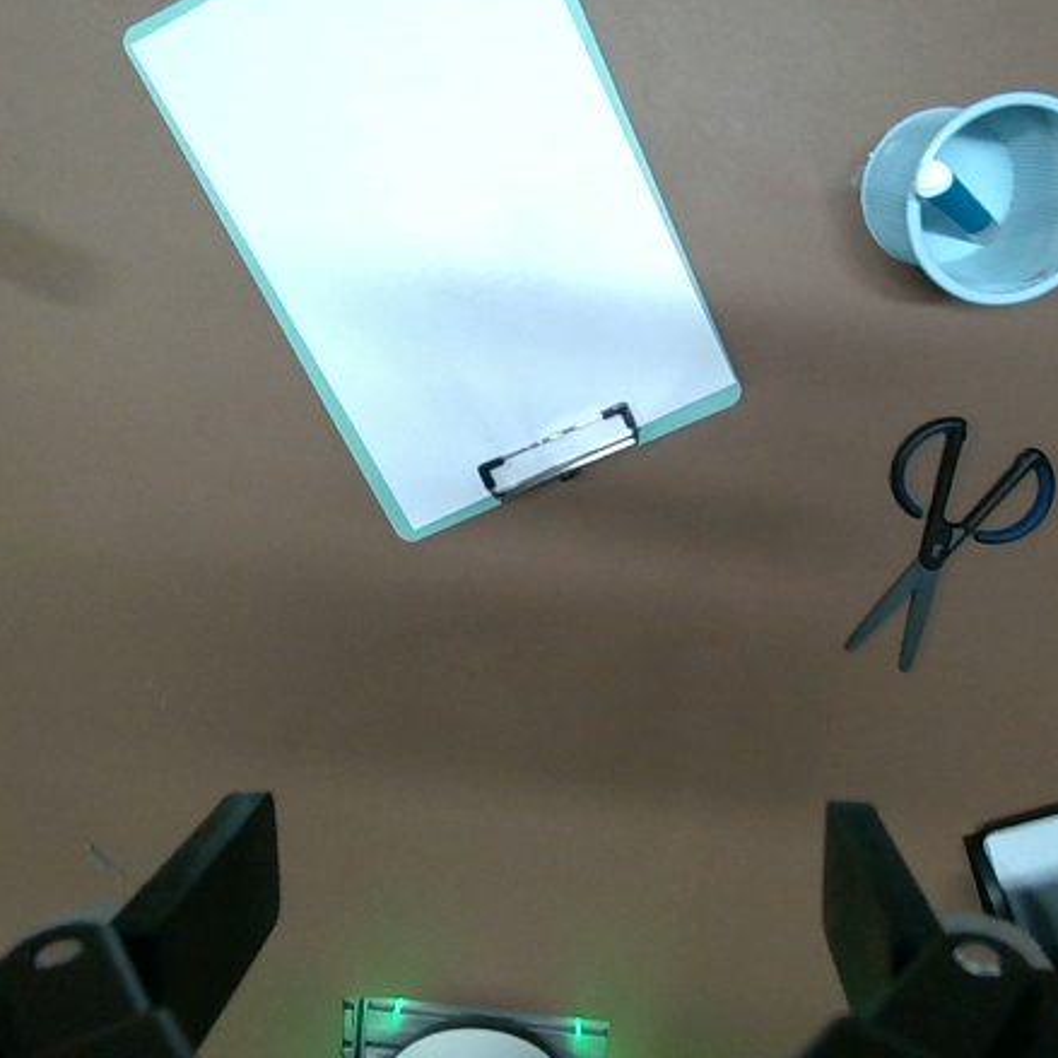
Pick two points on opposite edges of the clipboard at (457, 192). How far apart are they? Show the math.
Physical span ≈ 22.0 cm
Edges: (257, 279), (626, 120)
Apparent span = √((626 − 257)² + (279 − 120)²) = 402 px
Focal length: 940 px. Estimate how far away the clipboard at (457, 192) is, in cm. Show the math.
Depth = focal length × physical span / apparent span = 940 × 22.0 / 402 = 51.4 cm
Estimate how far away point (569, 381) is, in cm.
53.0
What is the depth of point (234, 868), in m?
0.13
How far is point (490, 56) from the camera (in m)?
0.48
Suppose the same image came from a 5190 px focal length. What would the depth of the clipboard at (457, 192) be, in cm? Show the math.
Depth = focal length × physical span / apparent span = 5190 × 22.0 / 402 = 284.0 cm
